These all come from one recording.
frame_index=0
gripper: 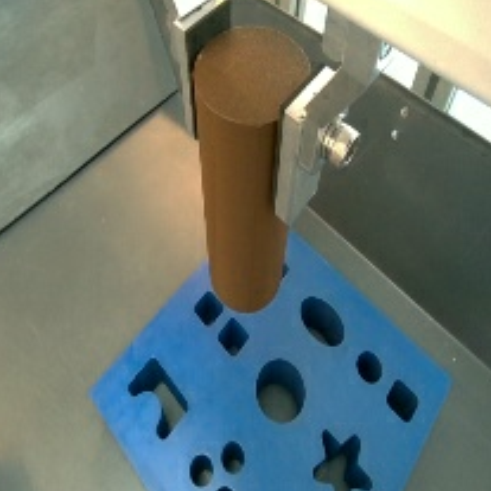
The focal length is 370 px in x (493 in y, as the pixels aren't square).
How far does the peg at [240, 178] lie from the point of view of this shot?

12.7 centimeters

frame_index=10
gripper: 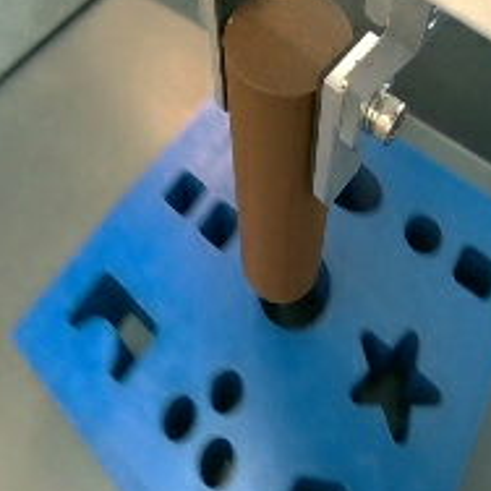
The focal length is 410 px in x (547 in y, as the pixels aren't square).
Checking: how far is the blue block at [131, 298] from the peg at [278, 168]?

15.1 centimeters

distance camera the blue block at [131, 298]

25.2 centimeters

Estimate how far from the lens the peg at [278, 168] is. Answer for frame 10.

13.0 centimeters

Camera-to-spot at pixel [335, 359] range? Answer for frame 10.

21.8 centimeters

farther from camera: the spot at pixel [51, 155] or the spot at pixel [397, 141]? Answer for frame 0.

the spot at pixel [51, 155]

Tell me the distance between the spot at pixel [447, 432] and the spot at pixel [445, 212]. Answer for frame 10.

9.9 centimeters

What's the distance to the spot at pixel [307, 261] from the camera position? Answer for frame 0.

38.4 centimeters

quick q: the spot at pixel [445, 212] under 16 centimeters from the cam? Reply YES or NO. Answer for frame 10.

NO

